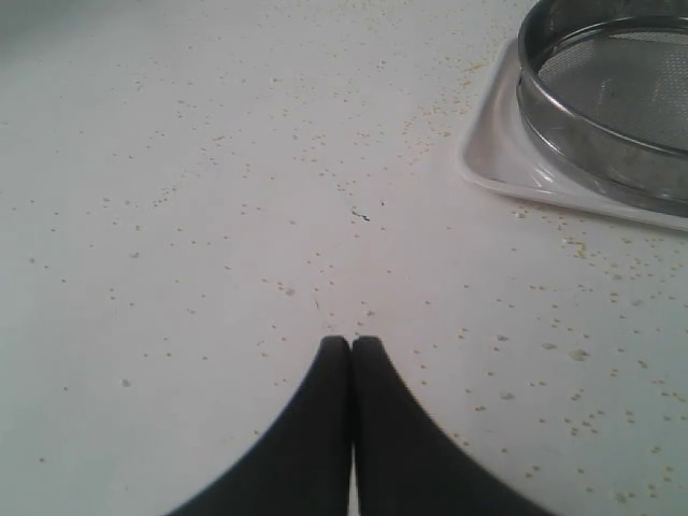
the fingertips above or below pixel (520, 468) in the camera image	Above.
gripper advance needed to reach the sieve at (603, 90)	27.5 centimetres.
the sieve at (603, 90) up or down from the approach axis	Up.
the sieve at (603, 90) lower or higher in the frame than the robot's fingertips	Higher.
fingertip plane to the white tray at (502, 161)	23.7 centimetres.
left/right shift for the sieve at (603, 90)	17.6 centimetres to the right.
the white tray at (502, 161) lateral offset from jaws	10.2 centimetres to the right.
